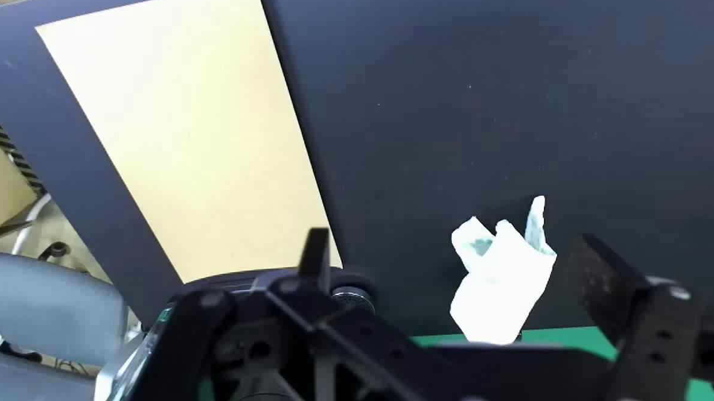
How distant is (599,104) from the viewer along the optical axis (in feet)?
1.836

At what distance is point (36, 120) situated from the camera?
655 mm

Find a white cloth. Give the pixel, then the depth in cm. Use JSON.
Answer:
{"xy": [501, 285], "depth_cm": 56.1}

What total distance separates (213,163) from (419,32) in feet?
1.159

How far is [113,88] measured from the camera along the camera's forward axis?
2.013 ft

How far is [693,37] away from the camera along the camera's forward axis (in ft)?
1.650

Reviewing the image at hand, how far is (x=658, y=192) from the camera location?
62.3 centimetres

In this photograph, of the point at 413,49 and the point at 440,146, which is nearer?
the point at 413,49

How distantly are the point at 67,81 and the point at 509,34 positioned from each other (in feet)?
1.920

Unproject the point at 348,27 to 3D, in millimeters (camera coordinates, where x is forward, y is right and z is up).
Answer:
(536, -10, 211)

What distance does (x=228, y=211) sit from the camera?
0.723m

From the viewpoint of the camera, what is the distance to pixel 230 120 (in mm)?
624

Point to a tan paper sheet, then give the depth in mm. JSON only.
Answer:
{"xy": [184, 135], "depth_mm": 646}

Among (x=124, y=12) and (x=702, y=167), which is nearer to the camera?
(x=124, y=12)

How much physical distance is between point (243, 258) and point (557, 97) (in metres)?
0.558

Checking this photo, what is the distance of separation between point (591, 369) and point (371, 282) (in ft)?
2.311

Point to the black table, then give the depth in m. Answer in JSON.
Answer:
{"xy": [437, 99], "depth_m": 0.578}

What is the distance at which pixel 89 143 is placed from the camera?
26.39 inches

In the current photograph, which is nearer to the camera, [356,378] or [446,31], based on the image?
[356,378]

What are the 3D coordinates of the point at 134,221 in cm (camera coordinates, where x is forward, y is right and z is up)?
(75.2, -37.2, -3.4)

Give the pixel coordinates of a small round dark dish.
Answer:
[354, 298]
